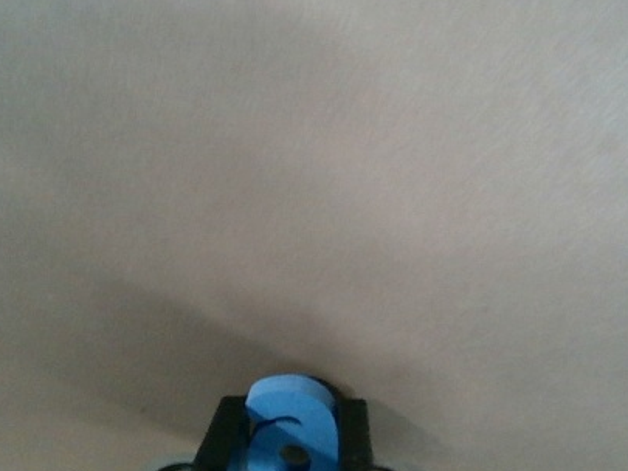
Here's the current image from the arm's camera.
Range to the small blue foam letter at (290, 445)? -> roughly 15.0 cm
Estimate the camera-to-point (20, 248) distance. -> roughly 15.7 cm
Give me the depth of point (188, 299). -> roughly 15.6 cm
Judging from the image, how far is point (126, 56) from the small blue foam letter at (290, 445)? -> roughly 10.2 cm
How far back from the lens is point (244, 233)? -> roughly 15.1 cm
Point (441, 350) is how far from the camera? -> roughly 15.5 cm
